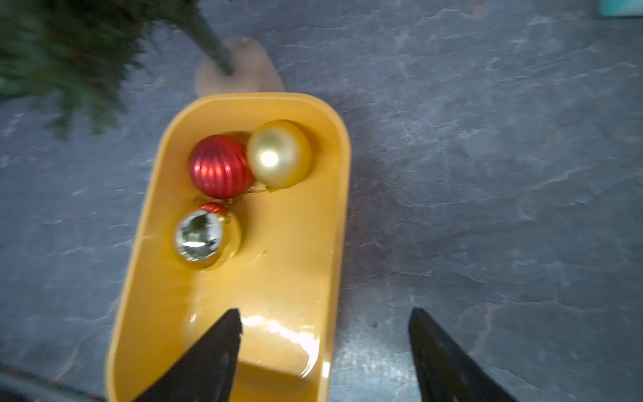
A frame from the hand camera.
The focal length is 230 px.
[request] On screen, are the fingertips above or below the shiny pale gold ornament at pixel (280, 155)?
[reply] below
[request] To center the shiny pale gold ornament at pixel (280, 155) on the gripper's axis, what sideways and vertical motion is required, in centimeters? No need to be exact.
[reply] 4 left, 3 up
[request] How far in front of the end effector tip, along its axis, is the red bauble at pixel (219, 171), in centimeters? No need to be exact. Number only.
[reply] 13
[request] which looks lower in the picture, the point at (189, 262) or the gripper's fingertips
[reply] the gripper's fingertips
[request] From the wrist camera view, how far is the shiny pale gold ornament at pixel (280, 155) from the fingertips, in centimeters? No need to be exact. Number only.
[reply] 13
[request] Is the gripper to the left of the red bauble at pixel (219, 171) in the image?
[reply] no
